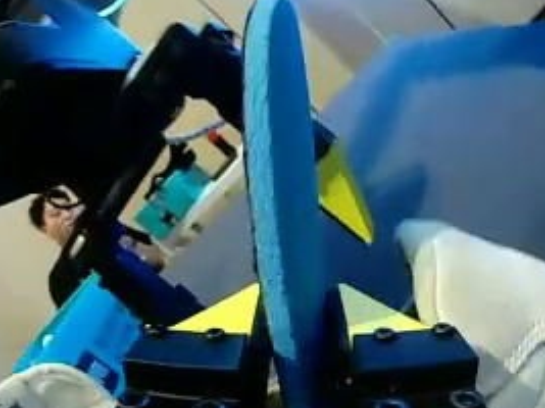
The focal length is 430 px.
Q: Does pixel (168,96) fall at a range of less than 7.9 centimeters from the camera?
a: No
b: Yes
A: a
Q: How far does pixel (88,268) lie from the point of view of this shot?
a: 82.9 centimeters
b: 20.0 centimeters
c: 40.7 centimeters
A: b
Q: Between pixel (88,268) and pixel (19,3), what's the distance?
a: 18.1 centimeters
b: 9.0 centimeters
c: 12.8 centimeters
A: c
